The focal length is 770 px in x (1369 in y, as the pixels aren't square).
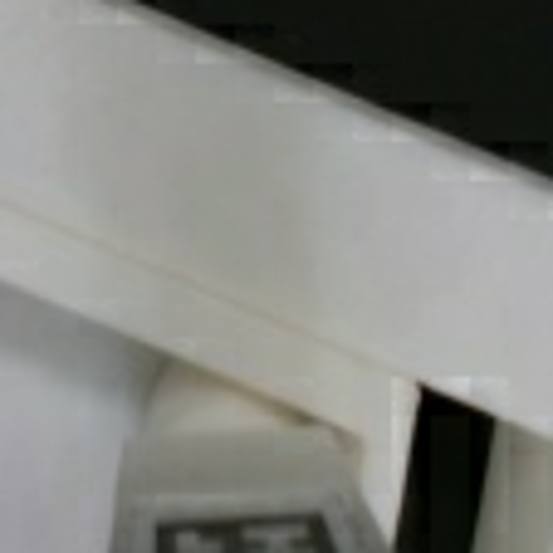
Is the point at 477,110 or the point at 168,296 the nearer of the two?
the point at 168,296

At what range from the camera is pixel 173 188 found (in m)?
0.12

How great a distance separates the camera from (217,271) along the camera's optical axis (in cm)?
11.7

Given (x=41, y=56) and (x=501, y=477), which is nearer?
(x=41, y=56)

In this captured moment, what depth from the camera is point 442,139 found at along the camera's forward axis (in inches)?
4.59

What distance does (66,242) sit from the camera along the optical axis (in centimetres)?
11.5

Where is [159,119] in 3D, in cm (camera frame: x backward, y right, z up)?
(-11.3, -1.7, 1.3)

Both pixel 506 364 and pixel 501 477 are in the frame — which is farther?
pixel 501 477

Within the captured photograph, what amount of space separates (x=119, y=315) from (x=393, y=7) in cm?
5.9

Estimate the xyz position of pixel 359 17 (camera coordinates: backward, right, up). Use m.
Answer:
(-0.140, 0.015, 0.026)

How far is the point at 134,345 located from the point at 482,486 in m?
0.07

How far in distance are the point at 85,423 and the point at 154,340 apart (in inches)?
1.37

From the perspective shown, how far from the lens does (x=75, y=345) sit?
14.4 cm

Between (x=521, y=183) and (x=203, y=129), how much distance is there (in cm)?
4.7

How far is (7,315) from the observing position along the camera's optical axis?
5.61 inches

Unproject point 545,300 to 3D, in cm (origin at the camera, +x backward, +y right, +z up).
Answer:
(-11.8, 3.9, -0.2)

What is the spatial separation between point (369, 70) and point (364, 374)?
37 mm

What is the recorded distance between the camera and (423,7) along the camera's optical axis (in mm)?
140

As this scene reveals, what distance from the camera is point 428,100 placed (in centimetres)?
14.2

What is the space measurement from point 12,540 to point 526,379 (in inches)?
3.74

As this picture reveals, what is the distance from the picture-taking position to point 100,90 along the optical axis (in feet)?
0.37
